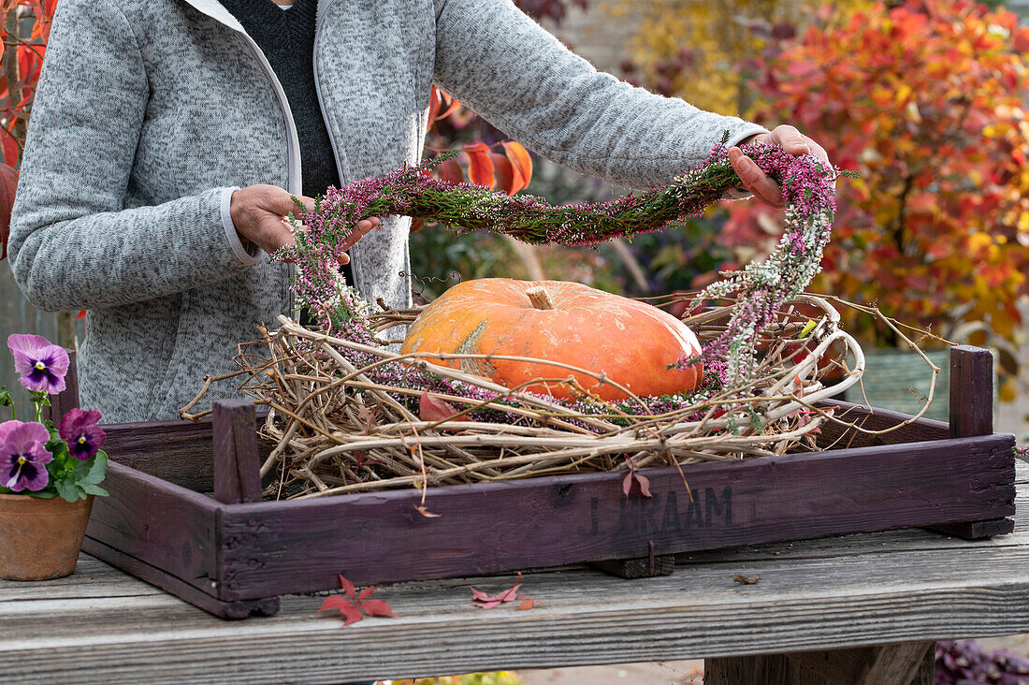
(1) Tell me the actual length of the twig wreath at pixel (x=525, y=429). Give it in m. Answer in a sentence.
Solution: Measured along its longest side, the twig wreath at pixel (x=525, y=429) is about 0.69 m.
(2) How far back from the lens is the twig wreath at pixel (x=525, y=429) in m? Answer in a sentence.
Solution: Seen from the camera, the twig wreath at pixel (x=525, y=429) lies at a depth of 1.37 m.
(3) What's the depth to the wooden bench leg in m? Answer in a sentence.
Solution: The estimated depth of the wooden bench leg from the camera is 1.64 m.
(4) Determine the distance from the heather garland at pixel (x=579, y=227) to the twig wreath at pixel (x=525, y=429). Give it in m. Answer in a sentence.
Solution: The actual distance between the heather garland at pixel (x=579, y=227) and the twig wreath at pixel (x=525, y=429) is close to 0.32 m.
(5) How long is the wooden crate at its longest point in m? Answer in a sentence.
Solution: The overall length of the wooden crate works out to 0.83 m.
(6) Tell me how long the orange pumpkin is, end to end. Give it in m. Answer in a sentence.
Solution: In the real world, the longest dimension of the orange pumpkin is about 0.28 m.
